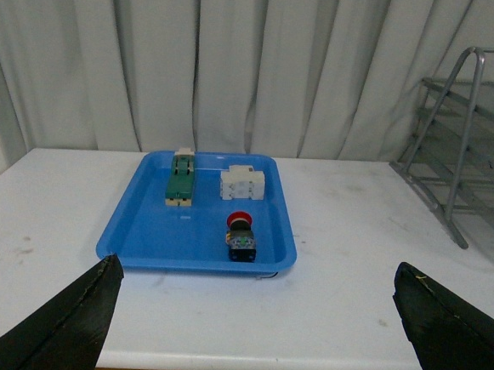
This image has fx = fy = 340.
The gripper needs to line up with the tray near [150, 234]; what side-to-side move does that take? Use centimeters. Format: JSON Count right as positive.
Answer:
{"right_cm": -11.5}
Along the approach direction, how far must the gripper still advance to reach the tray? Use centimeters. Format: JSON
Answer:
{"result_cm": 33.2}
